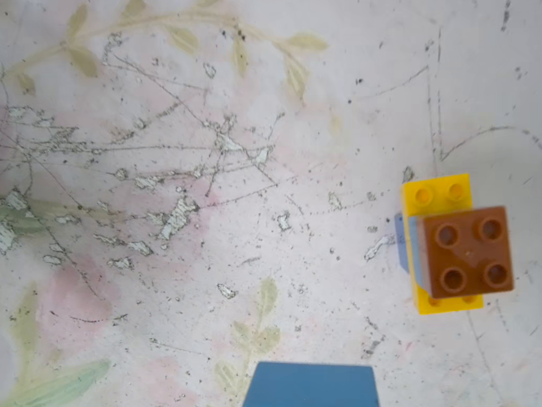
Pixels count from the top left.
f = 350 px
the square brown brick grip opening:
3.4 cm.
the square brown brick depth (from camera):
13.8 cm.
